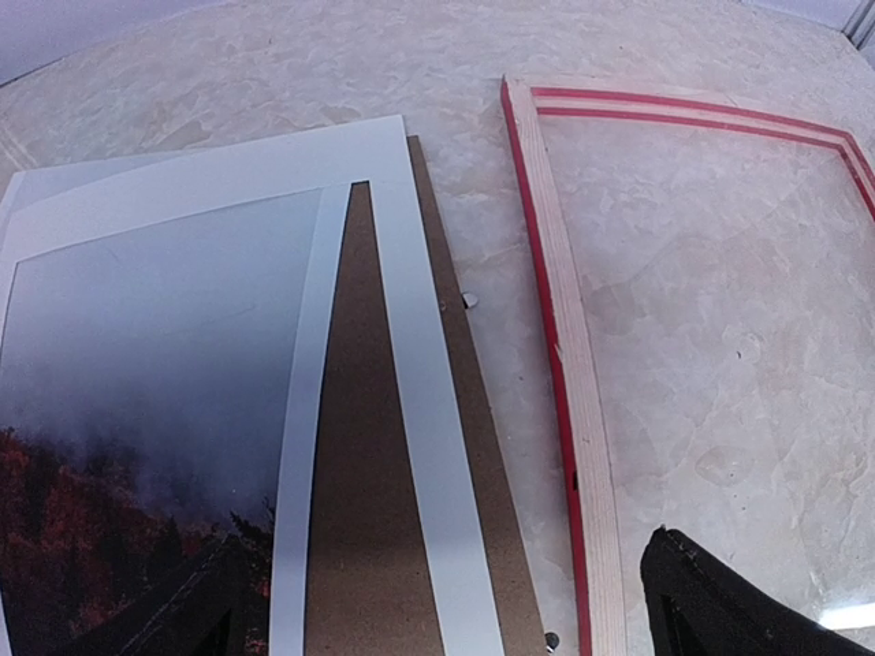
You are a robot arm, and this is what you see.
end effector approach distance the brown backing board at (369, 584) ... 2 inches
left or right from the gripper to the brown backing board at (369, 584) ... left
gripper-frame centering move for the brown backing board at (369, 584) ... 1 inch left and 4 inches down
